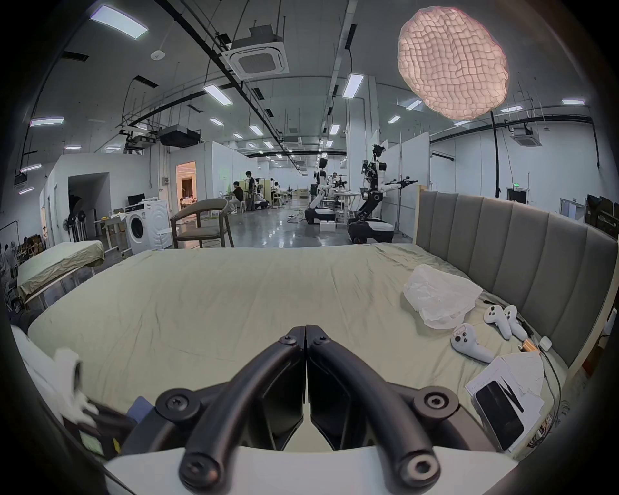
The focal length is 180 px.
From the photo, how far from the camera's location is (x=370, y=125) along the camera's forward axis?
5.027m

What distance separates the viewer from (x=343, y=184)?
4021 millimetres

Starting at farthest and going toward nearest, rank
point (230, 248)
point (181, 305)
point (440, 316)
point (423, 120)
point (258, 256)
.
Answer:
point (423, 120) → point (230, 248) → point (258, 256) → point (181, 305) → point (440, 316)

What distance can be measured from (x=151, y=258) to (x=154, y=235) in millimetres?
2032

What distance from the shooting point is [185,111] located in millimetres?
4666

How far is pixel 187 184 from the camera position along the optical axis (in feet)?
21.016

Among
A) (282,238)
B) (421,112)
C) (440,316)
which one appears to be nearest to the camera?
(440,316)

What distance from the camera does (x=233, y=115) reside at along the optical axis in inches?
236.21

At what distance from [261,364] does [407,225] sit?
136.52 inches

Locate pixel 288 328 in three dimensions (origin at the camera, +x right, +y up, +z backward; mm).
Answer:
(-54, -201, -430)

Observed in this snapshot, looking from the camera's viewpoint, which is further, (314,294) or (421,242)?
(421,242)

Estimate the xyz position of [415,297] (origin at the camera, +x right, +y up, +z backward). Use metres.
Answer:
(0.303, -0.141, -0.458)

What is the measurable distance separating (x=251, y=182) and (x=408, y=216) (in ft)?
19.061

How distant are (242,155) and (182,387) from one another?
27.202ft

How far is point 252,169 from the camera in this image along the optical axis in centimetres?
714.0

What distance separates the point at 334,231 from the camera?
137.07 inches

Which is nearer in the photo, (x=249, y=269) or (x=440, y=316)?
(x=440, y=316)

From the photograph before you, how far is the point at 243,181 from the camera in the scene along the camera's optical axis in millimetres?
6543

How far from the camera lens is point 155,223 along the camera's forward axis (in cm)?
224.3

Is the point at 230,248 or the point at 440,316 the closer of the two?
the point at 440,316

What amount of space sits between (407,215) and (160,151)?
8.853 m

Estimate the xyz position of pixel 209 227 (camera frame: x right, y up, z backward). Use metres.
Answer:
(-1.083, 0.226, -1.774)

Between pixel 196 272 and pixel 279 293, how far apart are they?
1.407 ft
